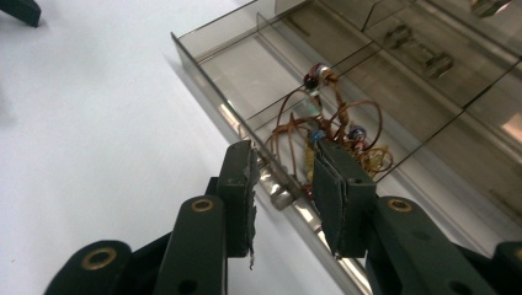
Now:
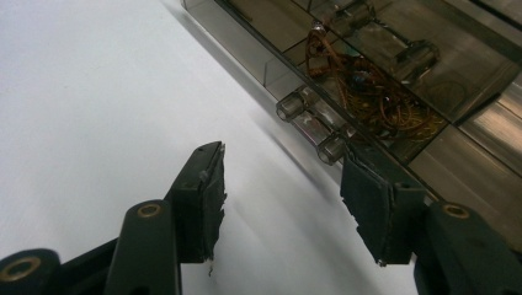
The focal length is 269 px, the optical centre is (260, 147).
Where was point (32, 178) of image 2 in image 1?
[160, 140]
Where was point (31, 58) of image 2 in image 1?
[148, 57]
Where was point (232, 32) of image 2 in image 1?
[294, 43]
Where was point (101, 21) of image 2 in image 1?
[195, 32]
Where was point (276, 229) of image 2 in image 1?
hidden
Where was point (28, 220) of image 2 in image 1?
[161, 167]
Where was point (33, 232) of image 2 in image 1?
[166, 175]
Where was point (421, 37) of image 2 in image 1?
[442, 51]
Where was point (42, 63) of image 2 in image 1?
[156, 61]
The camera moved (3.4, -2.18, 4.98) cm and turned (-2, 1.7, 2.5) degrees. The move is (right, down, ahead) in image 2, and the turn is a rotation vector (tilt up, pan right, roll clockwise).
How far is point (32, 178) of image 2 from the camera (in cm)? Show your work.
Match in image 1: (160, 140)
Lens distortion: small
Corrected for the turn = (160, 140) rotated by (2, -1.7, -2.5) degrees = (150, 135)
Shift in x = 150 − 32 = 118 px
Pixels from centre = 150 − 260 = -110 px
Depth = (focal length × move right − pixels from centre × move ahead) ÷ shift = (269 × 3.4 − (-110) × 4.98) ÷ 118 = (914.6 − (-547.8)) ÷ 118 = 1462.4 ÷ 118 = 12.4 cm
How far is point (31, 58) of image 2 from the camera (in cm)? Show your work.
Match in image 1: (148, 57)
Lens distortion: small
Corrected for the turn = (148, 57) rotated by (2, -1.7, -2.5) degrees = (133, 50)
Shift in x = 133 − 31 = 102 px
Pixels from centre = 133 − 260 = -127 px
Depth = (focal length × move right − pixels from centre × move ahead) ÷ shift = (269 × 3.4 − (-127) × 4.98) ÷ 102 = (914.6 − (-632.46)) ÷ 102 = 1547.06 ÷ 102 = 15.2 cm
